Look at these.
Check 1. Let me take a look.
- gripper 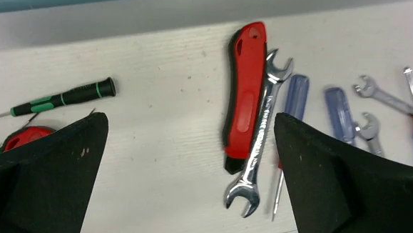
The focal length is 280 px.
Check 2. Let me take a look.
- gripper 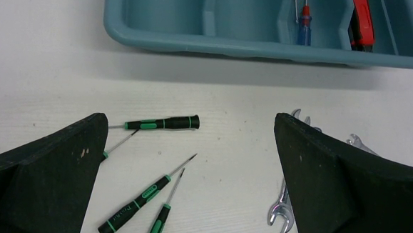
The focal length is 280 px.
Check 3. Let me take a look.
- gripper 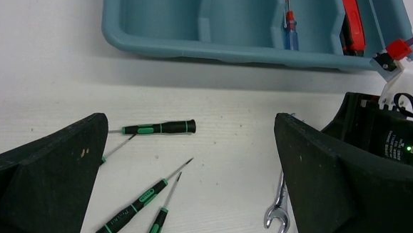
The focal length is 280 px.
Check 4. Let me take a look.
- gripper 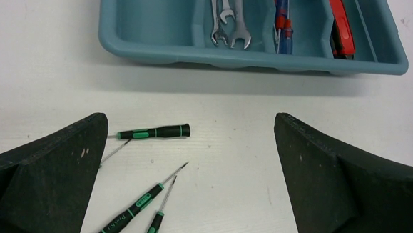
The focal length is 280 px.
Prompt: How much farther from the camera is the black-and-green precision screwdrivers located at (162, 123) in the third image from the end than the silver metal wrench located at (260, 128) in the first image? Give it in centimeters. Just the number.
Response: 6.2

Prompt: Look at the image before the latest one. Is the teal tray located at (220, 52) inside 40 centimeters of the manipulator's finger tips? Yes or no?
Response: yes

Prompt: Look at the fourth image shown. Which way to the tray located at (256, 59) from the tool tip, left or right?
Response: right

